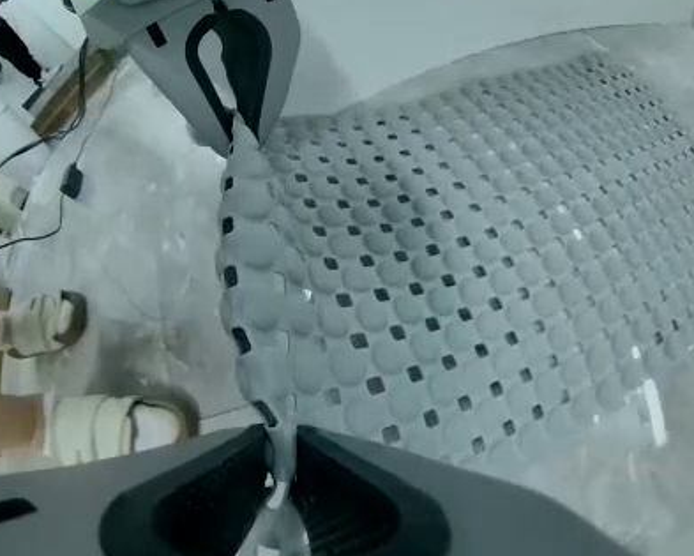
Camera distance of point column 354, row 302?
Estimated at 18.6 cm.

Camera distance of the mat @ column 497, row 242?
Estimated at 21.1 cm.

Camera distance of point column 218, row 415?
Estimated at 22.1 cm.

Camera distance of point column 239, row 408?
Estimated at 22.1 cm.

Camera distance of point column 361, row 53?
Estimated at 26.7 cm.

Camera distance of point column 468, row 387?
Estimated at 17.0 cm.

